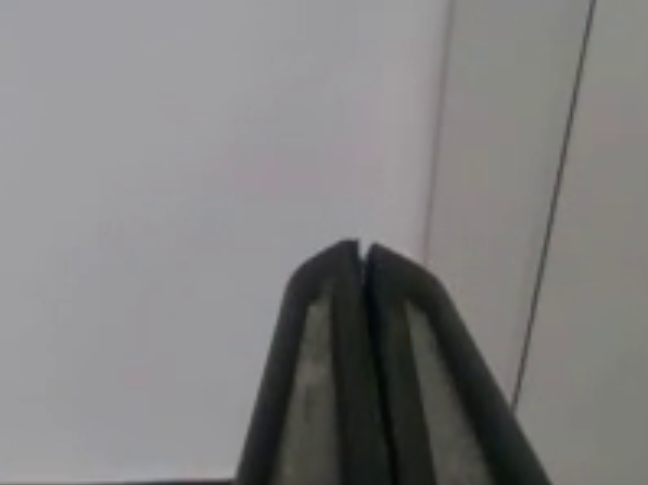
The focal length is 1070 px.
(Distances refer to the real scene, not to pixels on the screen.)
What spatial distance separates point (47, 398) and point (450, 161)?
446 millimetres

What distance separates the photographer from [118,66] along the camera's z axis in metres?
0.789

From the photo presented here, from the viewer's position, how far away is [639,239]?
562 mm

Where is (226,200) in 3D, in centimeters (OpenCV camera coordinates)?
(-7.9, -3.3, 86.0)

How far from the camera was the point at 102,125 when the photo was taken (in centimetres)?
81.4

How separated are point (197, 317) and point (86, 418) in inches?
6.36

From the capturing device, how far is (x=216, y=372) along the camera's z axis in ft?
3.174

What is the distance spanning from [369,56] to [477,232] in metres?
0.182

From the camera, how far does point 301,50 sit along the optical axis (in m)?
0.790

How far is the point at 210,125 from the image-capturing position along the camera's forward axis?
0.820m

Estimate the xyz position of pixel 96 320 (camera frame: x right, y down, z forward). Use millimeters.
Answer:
(-199, 68, 924)

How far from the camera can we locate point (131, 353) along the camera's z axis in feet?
3.108

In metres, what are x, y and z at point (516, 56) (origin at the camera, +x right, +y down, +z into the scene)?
(0.104, -0.100, 0.598)

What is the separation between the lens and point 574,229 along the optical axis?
55.4cm

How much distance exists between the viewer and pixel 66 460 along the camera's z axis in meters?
1.021

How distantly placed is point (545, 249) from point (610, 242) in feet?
0.110
